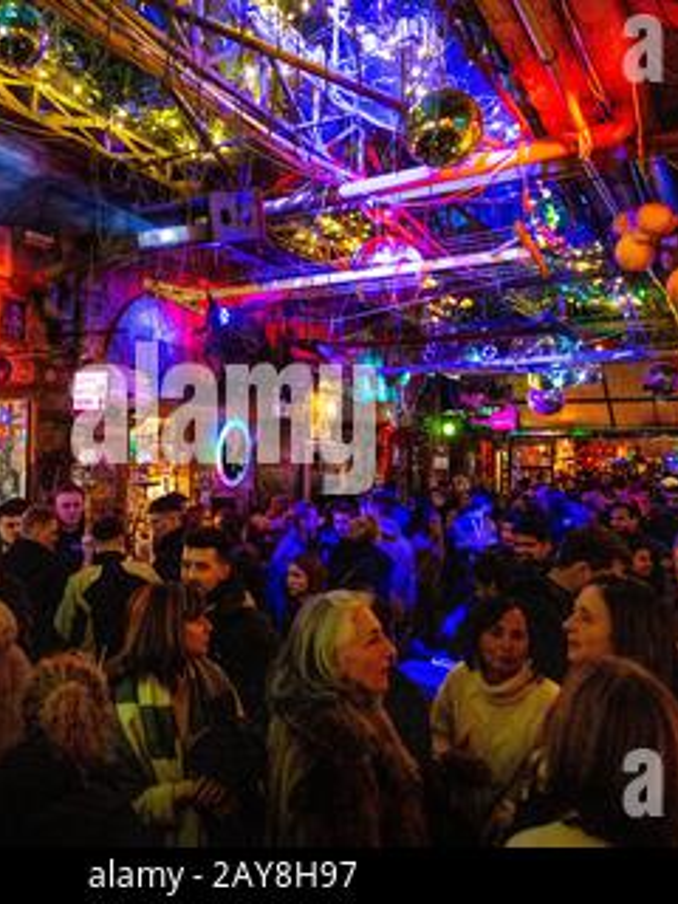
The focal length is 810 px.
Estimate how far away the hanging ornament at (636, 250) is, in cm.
535.5
